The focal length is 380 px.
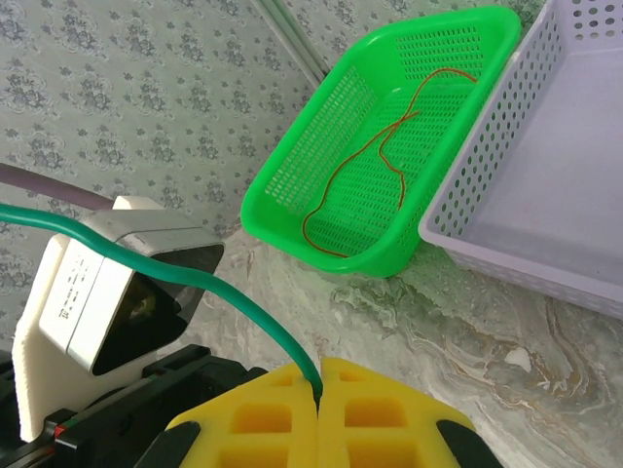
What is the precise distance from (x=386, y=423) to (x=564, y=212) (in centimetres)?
38.4

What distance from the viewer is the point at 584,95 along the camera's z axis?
0.423 metres

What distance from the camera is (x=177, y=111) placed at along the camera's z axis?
67.0cm

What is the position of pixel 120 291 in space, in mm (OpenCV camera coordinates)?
(-51, 15, 99)

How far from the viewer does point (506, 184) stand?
1.386 ft

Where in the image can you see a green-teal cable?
[235,295]

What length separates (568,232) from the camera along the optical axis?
1.174ft

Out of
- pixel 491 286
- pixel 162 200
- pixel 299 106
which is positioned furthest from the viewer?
pixel 299 106

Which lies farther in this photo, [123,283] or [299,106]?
[299,106]

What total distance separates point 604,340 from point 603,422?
0.204 feet

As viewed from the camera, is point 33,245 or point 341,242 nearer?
point 341,242

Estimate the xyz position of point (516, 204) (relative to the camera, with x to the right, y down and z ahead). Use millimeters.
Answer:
(217, -32, 403)

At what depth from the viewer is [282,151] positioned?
551mm

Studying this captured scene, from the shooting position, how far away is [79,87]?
0.566 m

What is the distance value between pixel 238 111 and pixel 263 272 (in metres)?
0.348

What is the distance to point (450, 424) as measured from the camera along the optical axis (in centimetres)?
6.2

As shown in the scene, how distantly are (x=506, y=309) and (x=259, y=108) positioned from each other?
0.609 m

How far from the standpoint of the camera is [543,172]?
15.92 inches
